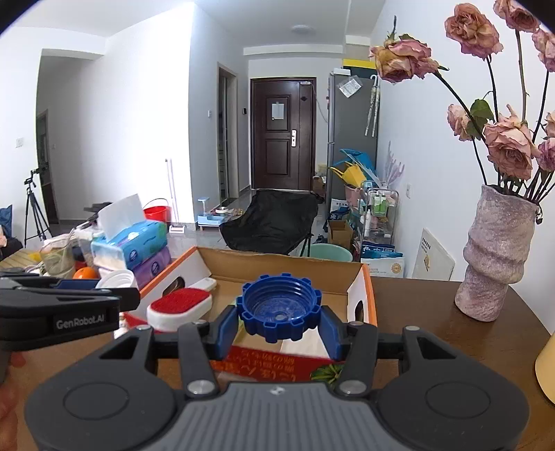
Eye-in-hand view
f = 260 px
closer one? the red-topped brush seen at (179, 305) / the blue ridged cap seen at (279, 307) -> Should be the blue ridged cap.
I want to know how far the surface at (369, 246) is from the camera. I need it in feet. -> Roughly 6.1 feet from the viewpoint.
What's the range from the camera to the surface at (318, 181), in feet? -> 13.7 feet or so.
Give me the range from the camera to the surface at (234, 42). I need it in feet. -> 10.2 feet.
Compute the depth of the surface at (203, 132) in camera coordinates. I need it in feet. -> Estimated at 9.1 feet.
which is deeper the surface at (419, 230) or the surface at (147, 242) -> It's the surface at (419, 230).
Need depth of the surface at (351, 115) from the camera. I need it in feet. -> Depth: 8.3 feet.
